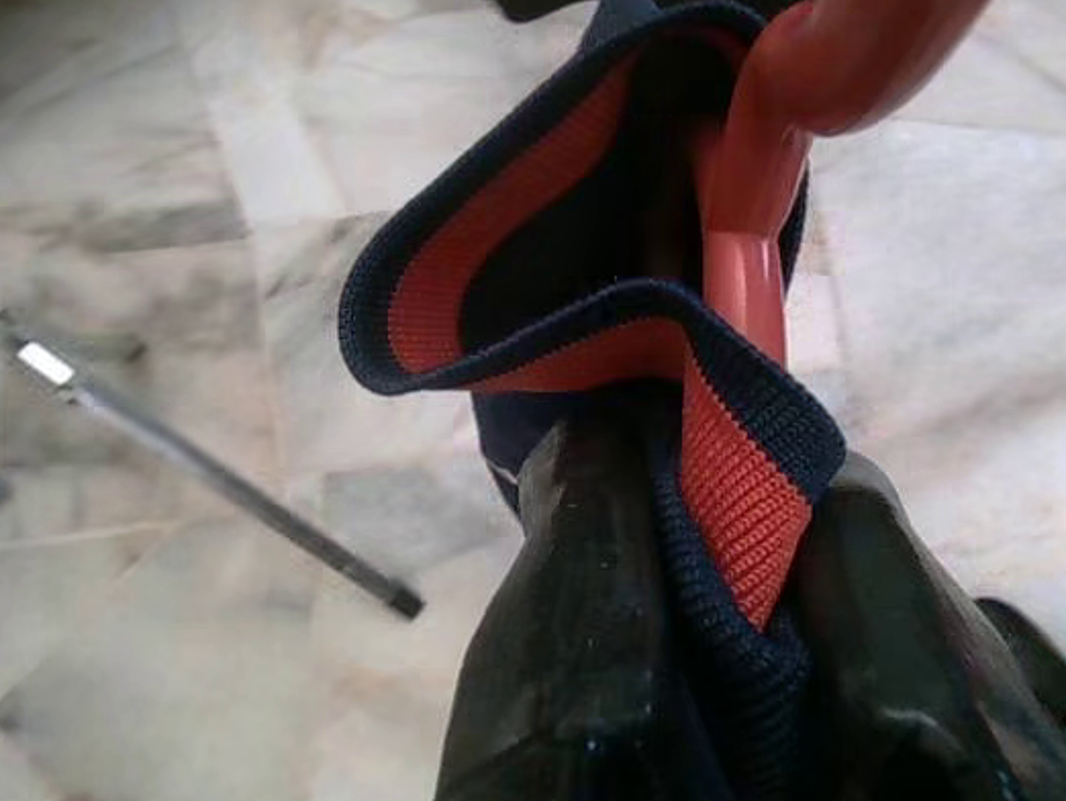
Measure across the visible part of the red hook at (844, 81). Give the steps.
True span ~ 1.2 cm
Opposite edges: (762, 34), (893, 109)
Span in the image = sqrt((893 - 762)**2 + (109 - 34)**2) = 151 px
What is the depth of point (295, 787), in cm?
73.3
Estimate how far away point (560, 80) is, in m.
0.074
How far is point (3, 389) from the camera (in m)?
0.894
